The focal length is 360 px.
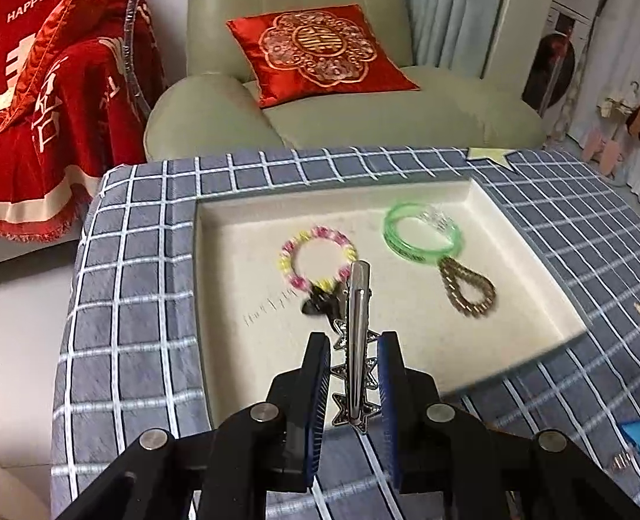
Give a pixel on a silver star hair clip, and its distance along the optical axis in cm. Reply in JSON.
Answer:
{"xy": [358, 348], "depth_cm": 12.8}

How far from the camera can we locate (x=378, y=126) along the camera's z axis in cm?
71.0

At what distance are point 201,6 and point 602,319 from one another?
1221mm

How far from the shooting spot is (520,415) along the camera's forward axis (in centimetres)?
21.8

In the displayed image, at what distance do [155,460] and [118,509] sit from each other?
0.014 m

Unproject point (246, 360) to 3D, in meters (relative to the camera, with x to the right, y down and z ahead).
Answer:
(-0.051, 0.069, 0.238)

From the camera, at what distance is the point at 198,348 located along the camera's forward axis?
0.676 feet

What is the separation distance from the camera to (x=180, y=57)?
1285 millimetres

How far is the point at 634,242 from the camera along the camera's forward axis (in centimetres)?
37.5

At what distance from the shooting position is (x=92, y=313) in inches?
9.71

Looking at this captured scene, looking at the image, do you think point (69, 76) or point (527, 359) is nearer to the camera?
point (527, 359)

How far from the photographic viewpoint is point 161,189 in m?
0.364

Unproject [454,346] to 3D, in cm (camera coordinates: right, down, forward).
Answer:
(10.1, 6.6, 25.6)

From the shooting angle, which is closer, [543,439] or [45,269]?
[543,439]

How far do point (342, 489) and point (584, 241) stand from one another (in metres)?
0.396

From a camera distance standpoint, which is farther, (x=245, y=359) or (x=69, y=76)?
(x=69, y=76)

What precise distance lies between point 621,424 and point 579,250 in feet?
0.721

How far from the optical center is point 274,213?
33.5cm
